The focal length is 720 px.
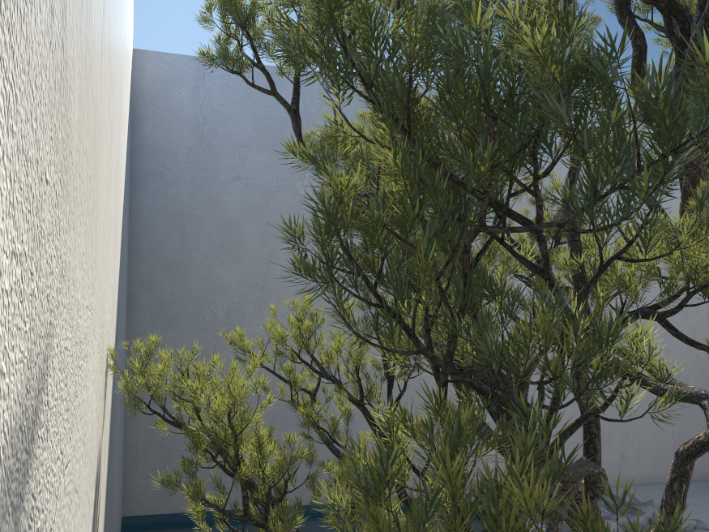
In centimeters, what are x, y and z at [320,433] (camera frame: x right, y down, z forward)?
(-9, 44, 187)

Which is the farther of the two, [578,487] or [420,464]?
[420,464]

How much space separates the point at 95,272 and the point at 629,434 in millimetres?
4824

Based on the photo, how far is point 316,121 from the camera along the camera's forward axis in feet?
15.3

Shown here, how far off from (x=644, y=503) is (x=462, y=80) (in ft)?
14.8

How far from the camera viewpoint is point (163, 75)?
14.4 feet

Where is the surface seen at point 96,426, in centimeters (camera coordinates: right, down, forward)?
(-46, 29, 129)

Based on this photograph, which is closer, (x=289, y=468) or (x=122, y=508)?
(x=289, y=468)

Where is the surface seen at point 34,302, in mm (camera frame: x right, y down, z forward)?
(-218, 25, 490)

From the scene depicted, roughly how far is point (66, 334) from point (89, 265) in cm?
33

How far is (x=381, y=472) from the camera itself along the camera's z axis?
45 centimetres

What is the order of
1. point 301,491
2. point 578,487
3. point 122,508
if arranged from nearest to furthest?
point 578,487
point 122,508
point 301,491

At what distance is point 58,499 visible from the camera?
2.18ft

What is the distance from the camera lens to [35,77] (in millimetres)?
480

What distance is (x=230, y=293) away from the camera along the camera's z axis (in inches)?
173

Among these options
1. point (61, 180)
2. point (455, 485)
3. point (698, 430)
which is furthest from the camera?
point (698, 430)

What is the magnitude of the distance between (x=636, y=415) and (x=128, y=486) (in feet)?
11.6

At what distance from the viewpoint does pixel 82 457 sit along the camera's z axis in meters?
0.95

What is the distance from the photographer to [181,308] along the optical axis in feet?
14.1

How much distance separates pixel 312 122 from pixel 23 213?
14.1 ft

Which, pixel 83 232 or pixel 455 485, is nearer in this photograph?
pixel 455 485

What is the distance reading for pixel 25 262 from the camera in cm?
45

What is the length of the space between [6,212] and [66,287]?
34cm
